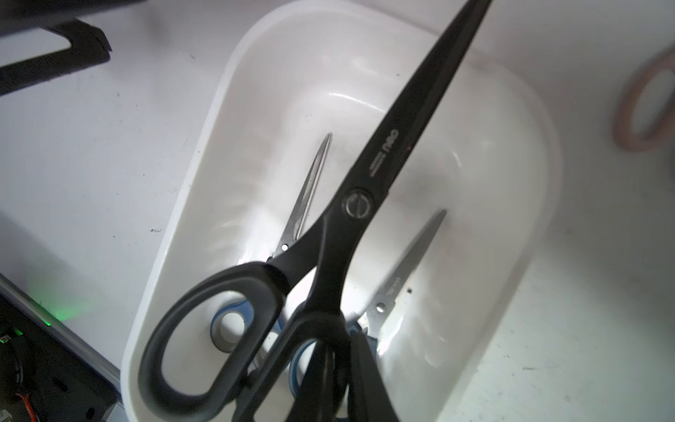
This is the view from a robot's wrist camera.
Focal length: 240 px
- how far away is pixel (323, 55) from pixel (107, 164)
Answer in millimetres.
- 188 millimetres
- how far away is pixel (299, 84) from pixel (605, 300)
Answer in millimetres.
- 251 millimetres
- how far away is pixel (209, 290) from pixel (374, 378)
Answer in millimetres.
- 63 millimetres
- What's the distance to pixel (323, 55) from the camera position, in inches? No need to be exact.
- 6 inches
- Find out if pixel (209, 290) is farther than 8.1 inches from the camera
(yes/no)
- No
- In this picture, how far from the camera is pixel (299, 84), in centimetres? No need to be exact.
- 17 centimetres
